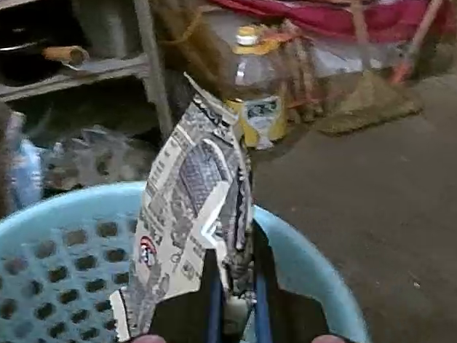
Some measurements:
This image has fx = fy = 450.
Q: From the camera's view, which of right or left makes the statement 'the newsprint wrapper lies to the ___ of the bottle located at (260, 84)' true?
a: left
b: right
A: a
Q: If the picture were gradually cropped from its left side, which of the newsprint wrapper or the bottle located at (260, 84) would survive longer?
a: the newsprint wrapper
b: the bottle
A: b
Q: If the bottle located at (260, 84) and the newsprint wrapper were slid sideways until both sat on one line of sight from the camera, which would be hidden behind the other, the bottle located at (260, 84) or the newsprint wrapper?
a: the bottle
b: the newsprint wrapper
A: a
